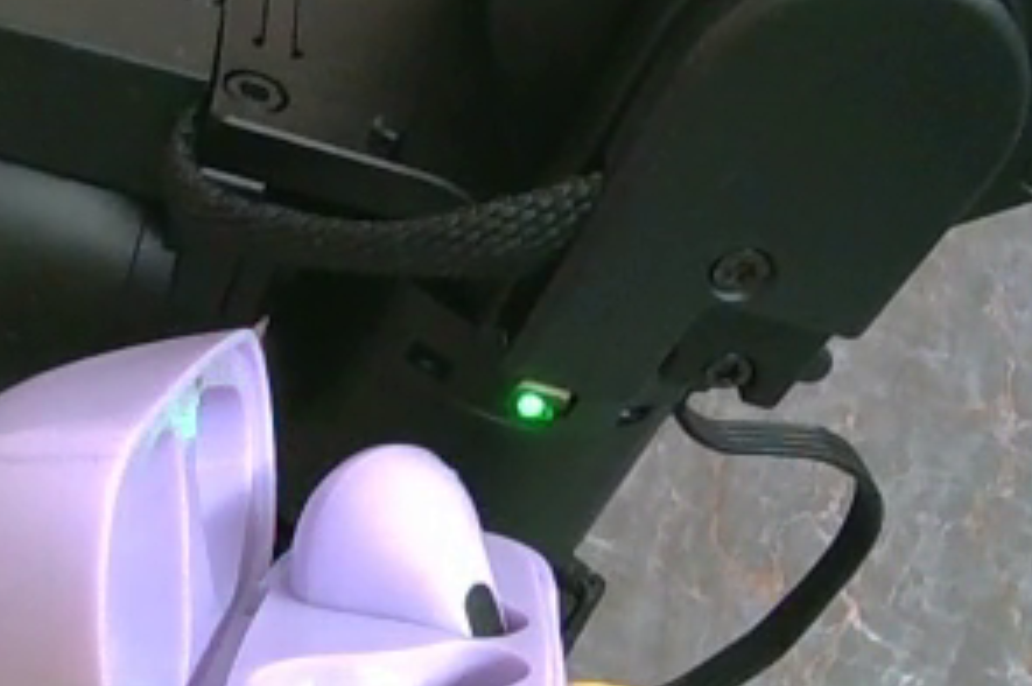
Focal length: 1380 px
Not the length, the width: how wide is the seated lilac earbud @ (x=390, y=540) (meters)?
0.012 meters
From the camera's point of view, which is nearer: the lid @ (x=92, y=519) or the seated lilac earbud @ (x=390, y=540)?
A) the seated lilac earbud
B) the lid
B
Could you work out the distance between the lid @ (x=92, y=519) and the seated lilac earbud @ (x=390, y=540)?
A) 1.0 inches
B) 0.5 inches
A
